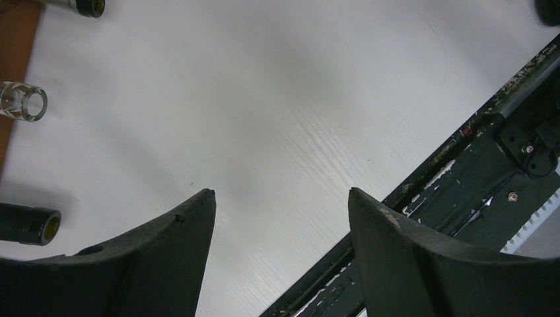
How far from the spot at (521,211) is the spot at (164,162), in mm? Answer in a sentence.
distance from the spot at (164,162) to the spot at (521,211) is roughly 387 millimeters

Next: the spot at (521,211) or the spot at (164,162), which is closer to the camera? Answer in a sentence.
Between the spot at (521,211) and the spot at (164,162), the one closer to the camera is the spot at (164,162).

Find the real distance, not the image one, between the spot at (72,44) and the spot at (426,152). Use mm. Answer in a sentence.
A straight line from the spot at (72,44) to the spot at (426,152) would be 365 millimeters long.

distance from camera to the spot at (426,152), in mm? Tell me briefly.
The depth at the spot at (426,152) is 307 millimeters.

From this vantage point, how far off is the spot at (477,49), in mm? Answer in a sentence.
In camera coordinates, the spot at (477,49) has a depth of 315 millimeters.

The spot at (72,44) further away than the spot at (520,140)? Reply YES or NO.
NO

